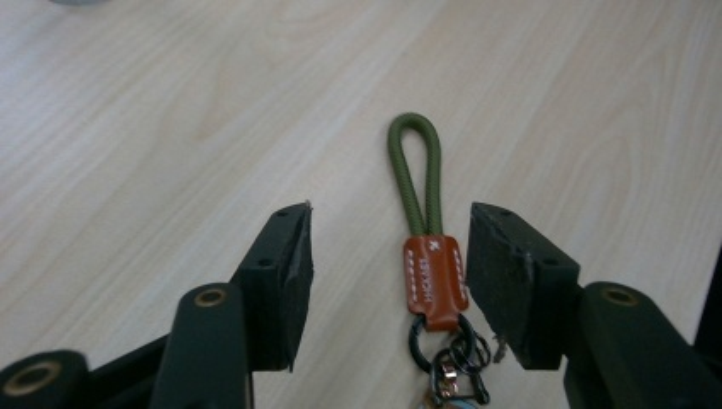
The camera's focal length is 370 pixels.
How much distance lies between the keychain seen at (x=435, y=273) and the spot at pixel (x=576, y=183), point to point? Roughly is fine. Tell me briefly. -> About 0.10 m, straight-line.
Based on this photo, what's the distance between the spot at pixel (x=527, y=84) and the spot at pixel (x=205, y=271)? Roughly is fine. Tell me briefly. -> approx 0.19 m
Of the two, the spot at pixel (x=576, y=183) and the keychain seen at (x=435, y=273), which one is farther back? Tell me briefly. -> It would be the spot at pixel (x=576, y=183).
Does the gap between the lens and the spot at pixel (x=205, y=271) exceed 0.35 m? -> no
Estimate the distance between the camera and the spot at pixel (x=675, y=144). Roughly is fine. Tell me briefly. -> I'd say 0.20 m.
